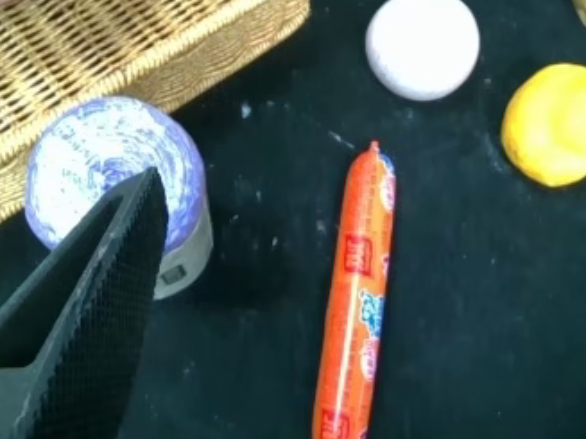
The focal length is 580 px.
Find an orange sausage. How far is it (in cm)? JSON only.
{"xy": [353, 319], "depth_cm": 29.6}
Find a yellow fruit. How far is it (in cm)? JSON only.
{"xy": [568, 108], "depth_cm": 31.8}
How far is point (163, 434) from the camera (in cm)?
28.9
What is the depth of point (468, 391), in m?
0.33
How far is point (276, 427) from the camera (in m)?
0.30
